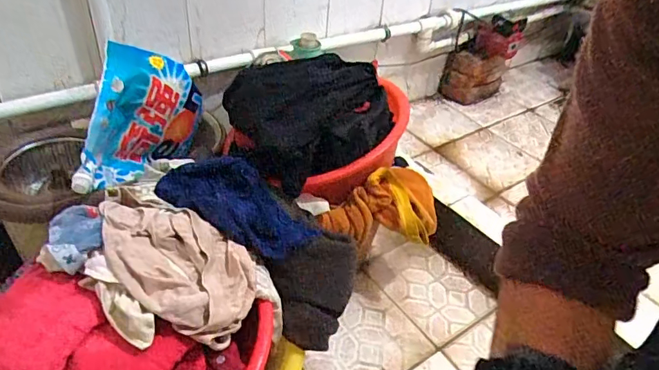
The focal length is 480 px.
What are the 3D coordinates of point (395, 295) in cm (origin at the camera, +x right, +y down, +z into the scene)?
(14.4, 23.9, 105.0)

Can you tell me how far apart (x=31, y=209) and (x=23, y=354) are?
0.38 meters

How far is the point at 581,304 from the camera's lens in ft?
0.92

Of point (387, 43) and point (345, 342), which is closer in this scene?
point (345, 342)

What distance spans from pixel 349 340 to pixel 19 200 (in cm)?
64.6

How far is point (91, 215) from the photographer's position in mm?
639

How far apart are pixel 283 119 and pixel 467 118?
3.168 feet

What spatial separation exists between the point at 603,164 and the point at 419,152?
47.74 inches

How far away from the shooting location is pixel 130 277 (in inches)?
21.65

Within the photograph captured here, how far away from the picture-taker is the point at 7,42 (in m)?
0.87

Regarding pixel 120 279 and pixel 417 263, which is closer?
pixel 120 279

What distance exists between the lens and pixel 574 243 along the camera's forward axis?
28.4 centimetres

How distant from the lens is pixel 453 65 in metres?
1.64

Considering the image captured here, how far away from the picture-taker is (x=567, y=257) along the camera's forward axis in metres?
0.29

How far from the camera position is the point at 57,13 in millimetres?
893

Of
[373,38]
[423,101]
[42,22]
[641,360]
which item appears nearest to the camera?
[641,360]

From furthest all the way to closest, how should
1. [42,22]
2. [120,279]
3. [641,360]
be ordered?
[42,22] > [120,279] > [641,360]

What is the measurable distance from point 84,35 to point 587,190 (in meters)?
0.99

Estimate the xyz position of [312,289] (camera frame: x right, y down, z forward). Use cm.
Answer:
(-2.5, 15.9, 73.0)

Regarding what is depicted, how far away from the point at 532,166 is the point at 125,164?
1.16 metres

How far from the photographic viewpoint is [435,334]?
3.226 ft

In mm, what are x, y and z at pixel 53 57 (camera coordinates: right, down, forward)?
(-540, -250, 927)

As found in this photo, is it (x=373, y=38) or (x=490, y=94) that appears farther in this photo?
(x=490, y=94)
